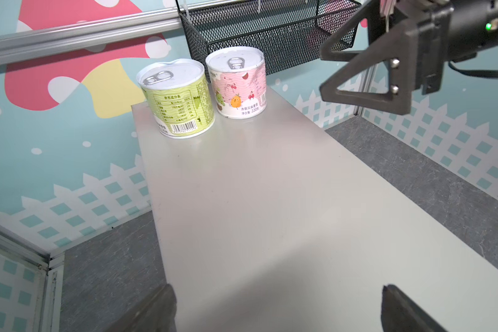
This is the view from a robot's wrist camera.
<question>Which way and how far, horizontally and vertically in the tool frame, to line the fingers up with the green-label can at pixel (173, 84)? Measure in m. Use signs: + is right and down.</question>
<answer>(-0.109, -0.073)</answer>
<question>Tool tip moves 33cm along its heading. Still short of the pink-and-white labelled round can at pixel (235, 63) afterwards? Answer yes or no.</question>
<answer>no</answer>
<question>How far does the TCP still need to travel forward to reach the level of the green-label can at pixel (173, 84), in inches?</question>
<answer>7.3</answer>
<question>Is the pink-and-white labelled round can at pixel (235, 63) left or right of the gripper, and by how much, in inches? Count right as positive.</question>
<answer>-1.8</answer>
